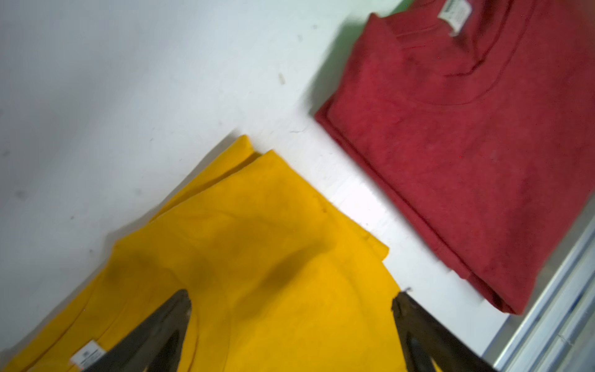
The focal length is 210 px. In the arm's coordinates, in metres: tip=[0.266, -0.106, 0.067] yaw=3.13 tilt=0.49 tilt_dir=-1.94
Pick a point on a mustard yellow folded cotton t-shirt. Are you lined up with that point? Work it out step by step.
Mustard yellow folded cotton t-shirt: at (257, 251)
Spot straight below the gripper: (282, 263)
Gap right in the image: about -0.016 m
Gap up in the image: about 0.008 m
Image right, in the arm's axes = (cos(yaw), sin(yaw)) = (cos(3.13), sin(3.13)) = (-1.000, 0.012)
Image up, in the arm's axes = (-sin(yaw), cos(yaw)) = (-0.012, -1.000)
Move = gap right * image right + gap up * image up = -0.016 * (-1.000, 0.012) + 0.008 * (-0.012, -1.000) = (0.016, -0.008) m
New position = tip + move = (0.266, -0.106) + (0.016, -0.008) = (0.282, -0.114) m
Length of the move = sqrt(0.016^2 + (-0.008)^2) = 0.018 m
Lined up (within 0.02 m)? 0.018 < 0.02, so yes
